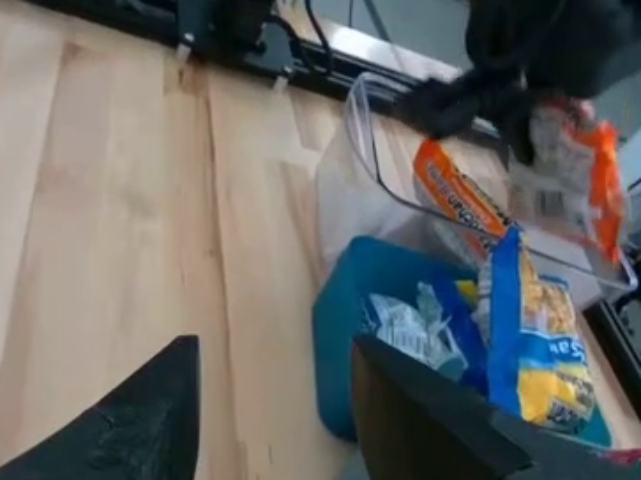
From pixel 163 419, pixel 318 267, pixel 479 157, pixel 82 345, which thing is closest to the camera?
pixel 163 419

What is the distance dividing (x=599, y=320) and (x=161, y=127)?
17.62 inches

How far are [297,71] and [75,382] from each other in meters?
0.42

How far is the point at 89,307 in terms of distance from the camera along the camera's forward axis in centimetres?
33.3

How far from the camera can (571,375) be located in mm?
359

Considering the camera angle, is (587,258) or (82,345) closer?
(82,345)

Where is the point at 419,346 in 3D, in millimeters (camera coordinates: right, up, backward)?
(58, -65, -361)

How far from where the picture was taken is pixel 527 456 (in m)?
0.07

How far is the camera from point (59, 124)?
41.6 centimetres

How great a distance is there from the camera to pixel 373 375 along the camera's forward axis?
0.09 metres

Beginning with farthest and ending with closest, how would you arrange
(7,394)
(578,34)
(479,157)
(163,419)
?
(479,157)
(578,34)
(7,394)
(163,419)

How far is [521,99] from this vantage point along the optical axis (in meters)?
0.41

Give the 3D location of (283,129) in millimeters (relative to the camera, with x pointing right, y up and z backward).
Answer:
(-38, 107, -561)

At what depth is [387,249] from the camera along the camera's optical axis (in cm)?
41.2

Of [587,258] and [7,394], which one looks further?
[587,258]

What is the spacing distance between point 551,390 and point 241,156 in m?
0.30

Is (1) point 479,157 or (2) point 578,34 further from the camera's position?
(1) point 479,157

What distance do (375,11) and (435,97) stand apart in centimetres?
295.2

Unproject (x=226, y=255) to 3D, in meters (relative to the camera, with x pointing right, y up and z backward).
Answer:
(-0.070, -0.011, -0.420)

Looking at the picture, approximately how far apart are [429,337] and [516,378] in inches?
2.30

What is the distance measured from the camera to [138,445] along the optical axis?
0.06 metres

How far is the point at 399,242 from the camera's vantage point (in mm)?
428
